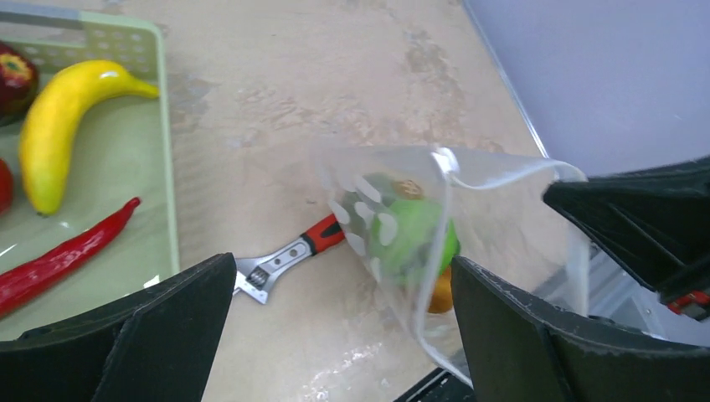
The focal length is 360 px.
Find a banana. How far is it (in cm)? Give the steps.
Location: (92, 81)
Edge pixels: (22, 181), (122, 67)
Apparent span = sqrt((122 - 22)**2 + (181 - 67)**2) = 152 px
True span ~ 13.3 cm
Depth = focal length * true span / apparent span = 360 * 13.3 / 152 = 31.5 cm
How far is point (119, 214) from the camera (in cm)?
32.9
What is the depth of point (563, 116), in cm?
65.1
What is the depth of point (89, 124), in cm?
37.1
